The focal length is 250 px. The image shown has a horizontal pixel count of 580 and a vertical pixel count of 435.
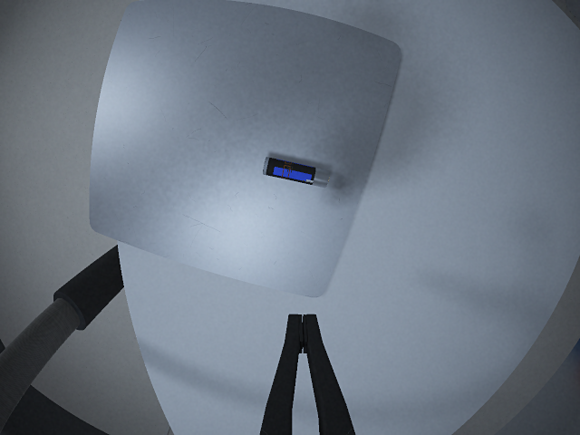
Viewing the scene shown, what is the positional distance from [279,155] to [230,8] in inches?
7.05

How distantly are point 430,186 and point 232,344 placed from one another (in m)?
0.35

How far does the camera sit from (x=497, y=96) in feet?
0.73

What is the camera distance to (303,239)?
0.933ft

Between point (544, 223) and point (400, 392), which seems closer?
point (544, 223)

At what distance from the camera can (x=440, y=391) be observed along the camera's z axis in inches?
15.71

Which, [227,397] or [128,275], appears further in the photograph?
[227,397]

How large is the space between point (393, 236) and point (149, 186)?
296mm

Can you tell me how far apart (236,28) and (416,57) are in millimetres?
199

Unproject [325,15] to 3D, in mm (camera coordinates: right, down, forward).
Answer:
(38, -215, 209)

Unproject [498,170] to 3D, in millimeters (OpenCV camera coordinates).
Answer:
(280, -62, 254)

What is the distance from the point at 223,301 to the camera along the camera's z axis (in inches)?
12.47

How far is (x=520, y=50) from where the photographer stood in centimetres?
19.6

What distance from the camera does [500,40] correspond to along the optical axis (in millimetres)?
197

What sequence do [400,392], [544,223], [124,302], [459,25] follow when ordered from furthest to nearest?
1. [124,302]
2. [400,392]
3. [544,223]
4. [459,25]

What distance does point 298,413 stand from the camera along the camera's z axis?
0.41 m

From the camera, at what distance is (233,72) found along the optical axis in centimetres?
22.9
